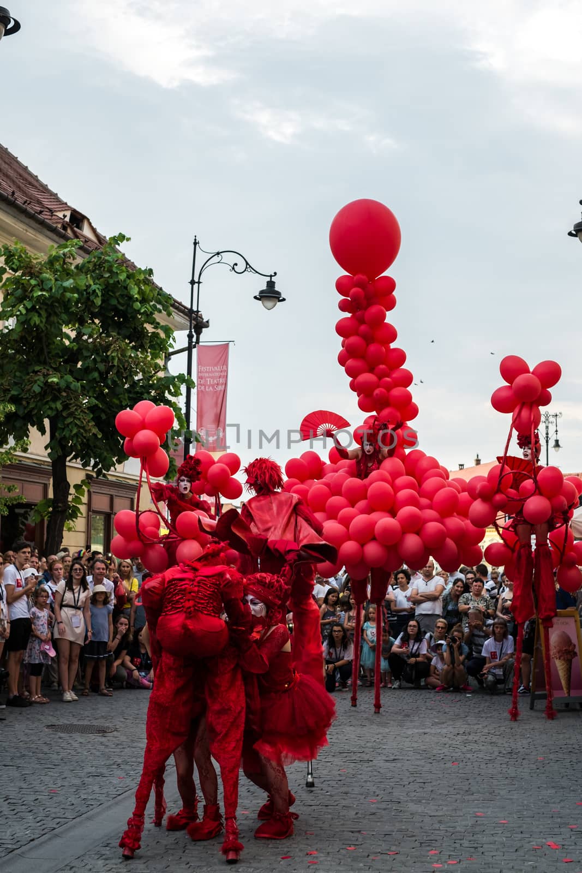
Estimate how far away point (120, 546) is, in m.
9.30
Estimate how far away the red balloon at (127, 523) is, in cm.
916.4
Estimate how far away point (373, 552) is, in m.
10.91
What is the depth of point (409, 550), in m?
10.86
